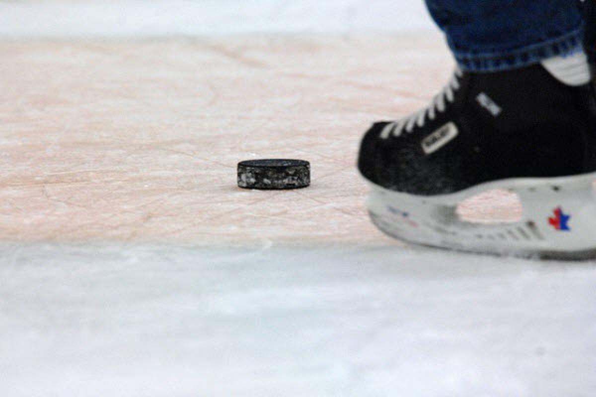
**please estimate depth for the hockey puck located at x=273, y=174
Report lengths in meters. A rough figure will do.**
Depth: 1.5 m.

